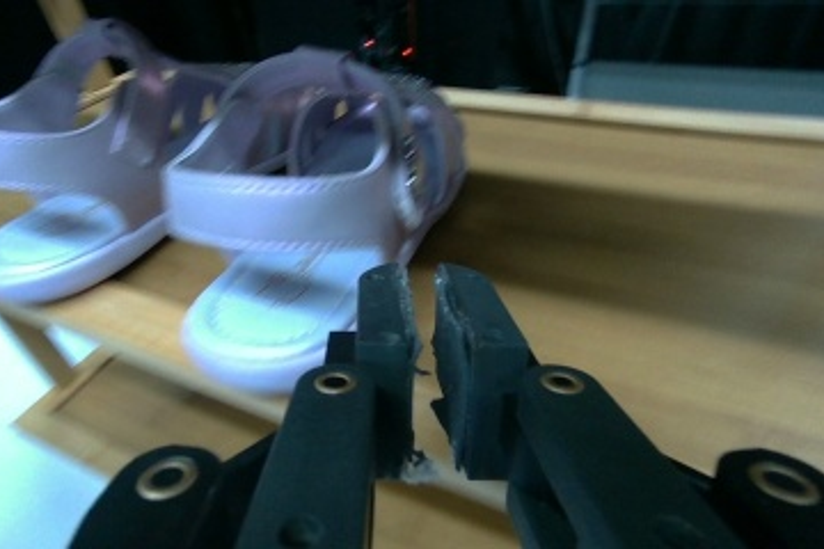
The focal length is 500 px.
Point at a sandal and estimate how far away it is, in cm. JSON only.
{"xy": [10, 145], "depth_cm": 14.3}
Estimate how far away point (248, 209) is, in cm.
11.2
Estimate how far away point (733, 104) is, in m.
1.45
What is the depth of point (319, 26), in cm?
154.0
